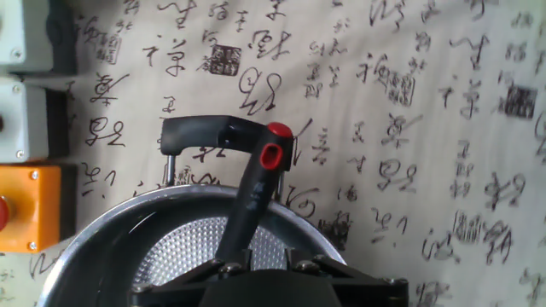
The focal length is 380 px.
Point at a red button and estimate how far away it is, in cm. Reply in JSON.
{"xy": [271, 153], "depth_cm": 26.3}
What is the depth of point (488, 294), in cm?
40.2
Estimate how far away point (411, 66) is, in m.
0.40
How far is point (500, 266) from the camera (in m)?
0.40
